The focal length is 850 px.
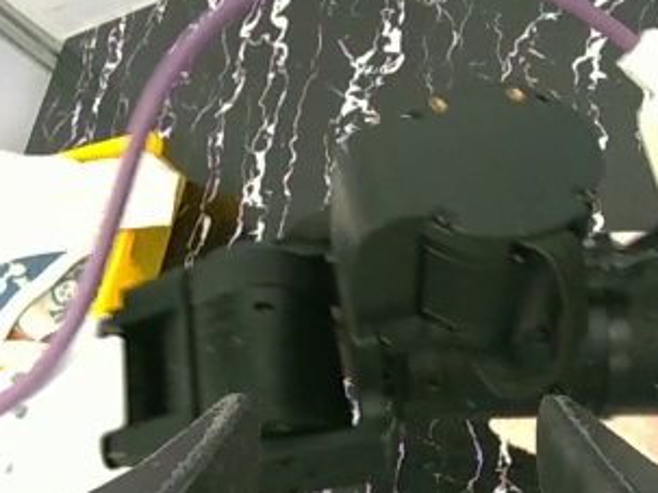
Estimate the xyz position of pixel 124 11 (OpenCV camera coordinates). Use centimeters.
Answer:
(-24.7, -28.5, 108.8)

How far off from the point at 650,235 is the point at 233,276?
141 millimetres

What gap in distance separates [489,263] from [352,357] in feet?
0.194

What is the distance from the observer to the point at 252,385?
25.7cm

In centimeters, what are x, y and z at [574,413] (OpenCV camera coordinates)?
(3.9, 2.6, 13.1)

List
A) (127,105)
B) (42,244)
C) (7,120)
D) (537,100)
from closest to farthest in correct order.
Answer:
1. (537,100)
2. (42,244)
3. (127,105)
4. (7,120)

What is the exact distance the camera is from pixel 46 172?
0.819m

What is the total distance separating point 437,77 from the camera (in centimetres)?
71.4

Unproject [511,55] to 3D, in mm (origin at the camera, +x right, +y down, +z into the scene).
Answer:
(146, -152, 678)

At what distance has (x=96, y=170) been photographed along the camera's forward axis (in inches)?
32.30

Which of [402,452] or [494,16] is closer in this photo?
[402,452]

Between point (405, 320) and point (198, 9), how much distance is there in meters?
0.819

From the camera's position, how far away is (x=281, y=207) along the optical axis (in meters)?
0.753

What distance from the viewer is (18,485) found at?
0.269 meters

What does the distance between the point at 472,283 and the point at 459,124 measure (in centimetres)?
4.2

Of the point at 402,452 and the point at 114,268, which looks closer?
the point at 402,452

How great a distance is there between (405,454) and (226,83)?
0.471 m

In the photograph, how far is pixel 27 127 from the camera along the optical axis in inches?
43.33

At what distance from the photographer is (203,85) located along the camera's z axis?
2.994ft

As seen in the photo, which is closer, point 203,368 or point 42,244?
point 203,368

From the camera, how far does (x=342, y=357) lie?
0.272m

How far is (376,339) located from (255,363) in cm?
4.0

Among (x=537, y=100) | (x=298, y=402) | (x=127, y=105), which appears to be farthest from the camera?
(x=127, y=105)
